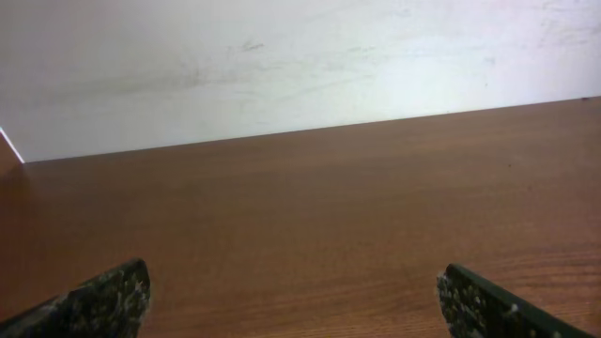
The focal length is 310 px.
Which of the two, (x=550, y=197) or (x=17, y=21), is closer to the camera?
(x=550, y=197)

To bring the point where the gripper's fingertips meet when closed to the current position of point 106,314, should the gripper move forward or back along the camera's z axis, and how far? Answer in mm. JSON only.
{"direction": "back", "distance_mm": 22}

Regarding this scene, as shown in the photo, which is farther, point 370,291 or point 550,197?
point 550,197

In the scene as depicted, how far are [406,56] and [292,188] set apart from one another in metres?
0.339

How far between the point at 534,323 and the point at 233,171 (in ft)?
1.542

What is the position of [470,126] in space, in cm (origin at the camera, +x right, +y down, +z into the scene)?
(31.6, -8.1, 56.4)

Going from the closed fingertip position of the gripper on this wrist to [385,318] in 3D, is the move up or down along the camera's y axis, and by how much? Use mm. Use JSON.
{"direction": "down", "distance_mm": 93}

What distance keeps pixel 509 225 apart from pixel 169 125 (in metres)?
0.582

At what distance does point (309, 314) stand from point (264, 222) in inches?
5.63

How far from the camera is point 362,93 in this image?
1.953 ft

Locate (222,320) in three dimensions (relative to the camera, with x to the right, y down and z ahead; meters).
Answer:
(-0.070, 0.135, 0.271)

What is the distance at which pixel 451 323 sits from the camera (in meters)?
0.091

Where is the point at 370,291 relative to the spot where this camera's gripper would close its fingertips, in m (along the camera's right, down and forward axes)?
(0.065, 0.079, 0.186)

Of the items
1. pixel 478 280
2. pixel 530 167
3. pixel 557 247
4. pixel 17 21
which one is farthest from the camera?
pixel 17 21

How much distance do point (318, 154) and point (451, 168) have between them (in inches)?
8.14

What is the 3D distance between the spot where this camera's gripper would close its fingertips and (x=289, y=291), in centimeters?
21.2

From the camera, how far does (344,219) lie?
37.3cm

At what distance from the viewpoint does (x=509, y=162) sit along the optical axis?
1.460ft

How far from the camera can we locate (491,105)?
62.3 cm

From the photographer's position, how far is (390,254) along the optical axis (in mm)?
317

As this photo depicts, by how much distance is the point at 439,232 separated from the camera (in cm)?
33.9

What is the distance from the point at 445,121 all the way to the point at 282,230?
413 mm

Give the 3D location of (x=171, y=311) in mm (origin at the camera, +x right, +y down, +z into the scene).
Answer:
(-121, 132, 283)

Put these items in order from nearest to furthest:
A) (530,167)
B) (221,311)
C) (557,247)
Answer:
(221,311) → (557,247) → (530,167)

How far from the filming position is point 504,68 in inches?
23.09

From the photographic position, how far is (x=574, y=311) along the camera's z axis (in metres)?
0.247
